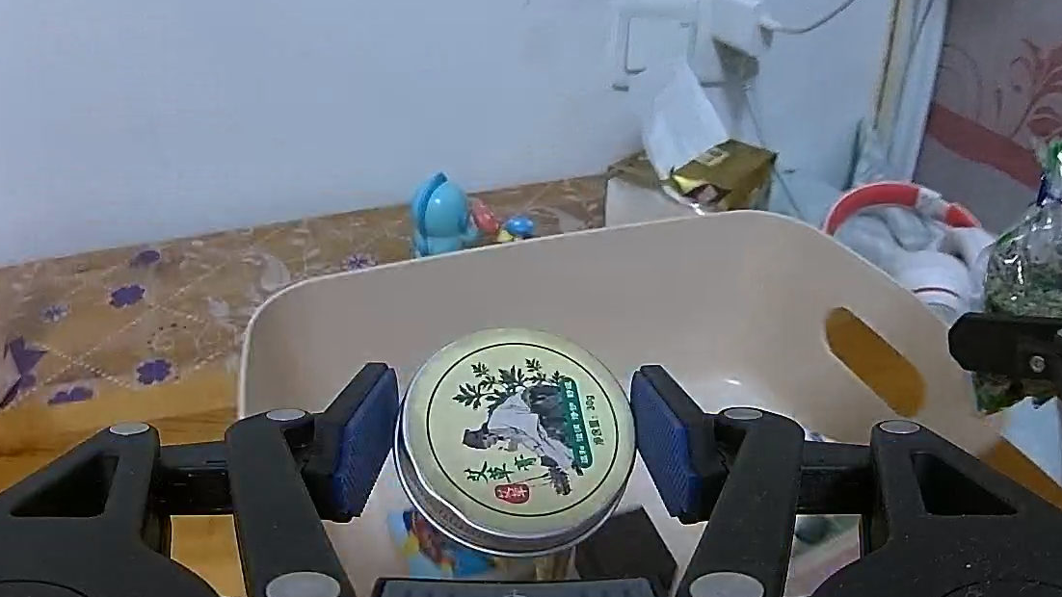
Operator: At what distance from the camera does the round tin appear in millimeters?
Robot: Depth: 134mm.
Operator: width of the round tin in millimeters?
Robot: My estimate is 46mm.
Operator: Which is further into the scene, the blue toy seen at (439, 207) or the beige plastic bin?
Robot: The blue toy is deeper.
